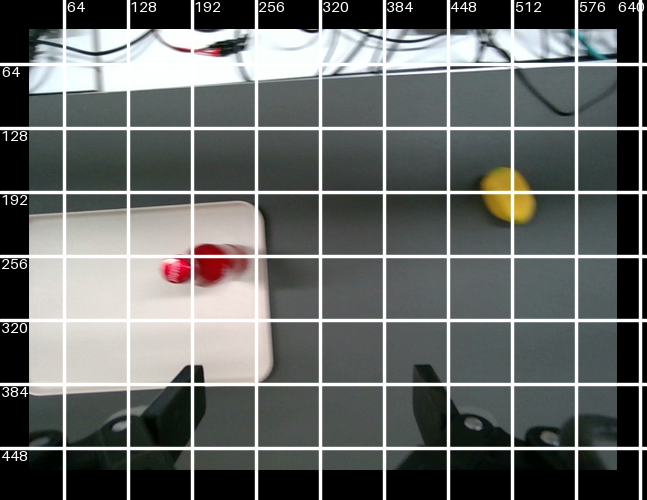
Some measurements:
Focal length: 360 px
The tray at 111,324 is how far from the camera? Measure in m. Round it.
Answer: About 0.52 m.
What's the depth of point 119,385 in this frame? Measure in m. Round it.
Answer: About 0.52 m.
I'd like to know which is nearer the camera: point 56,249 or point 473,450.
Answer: Point 473,450.
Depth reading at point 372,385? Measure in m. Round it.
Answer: About 0.52 m.
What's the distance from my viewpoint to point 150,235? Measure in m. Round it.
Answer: About 0.52 m.
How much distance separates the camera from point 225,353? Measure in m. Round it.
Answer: About 0.52 m.
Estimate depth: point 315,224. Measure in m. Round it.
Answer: About 0.52 m.
